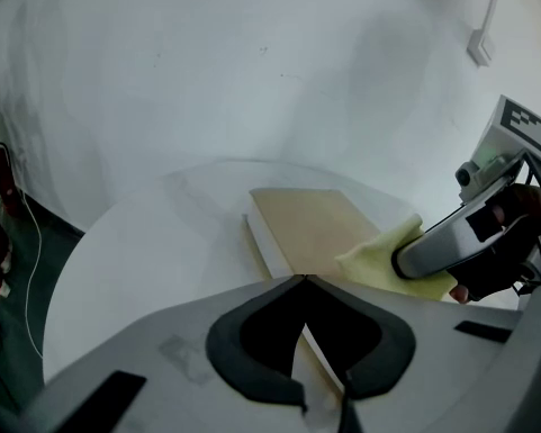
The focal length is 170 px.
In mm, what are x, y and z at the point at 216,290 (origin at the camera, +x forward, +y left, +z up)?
(143, 47, -64)

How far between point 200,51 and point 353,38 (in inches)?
13.11

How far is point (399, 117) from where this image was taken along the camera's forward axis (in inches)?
12.21

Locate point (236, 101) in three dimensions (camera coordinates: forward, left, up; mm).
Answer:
(332, 84, 253)

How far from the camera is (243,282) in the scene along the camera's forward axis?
15.6 centimetres

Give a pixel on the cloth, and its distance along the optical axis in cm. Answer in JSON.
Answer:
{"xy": [382, 259], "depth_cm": 10.4}

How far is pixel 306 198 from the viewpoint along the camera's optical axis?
0.687ft

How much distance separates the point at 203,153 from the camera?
1.372 ft

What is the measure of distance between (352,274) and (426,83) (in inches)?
20.27

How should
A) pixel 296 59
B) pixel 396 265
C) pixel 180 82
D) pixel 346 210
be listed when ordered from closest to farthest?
1. pixel 396 265
2. pixel 346 210
3. pixel 296 59
4. pixel 180 82

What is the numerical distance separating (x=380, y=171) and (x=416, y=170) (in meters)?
0.139

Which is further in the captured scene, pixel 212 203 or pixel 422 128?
pixel 422 128

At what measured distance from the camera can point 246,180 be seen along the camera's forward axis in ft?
0.905

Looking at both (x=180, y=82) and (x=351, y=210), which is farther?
(x=180, y=82)

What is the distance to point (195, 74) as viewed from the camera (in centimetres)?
29.4

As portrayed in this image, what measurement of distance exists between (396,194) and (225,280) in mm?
564

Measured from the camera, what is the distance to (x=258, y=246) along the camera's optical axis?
0.180 meters

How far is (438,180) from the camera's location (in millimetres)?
415
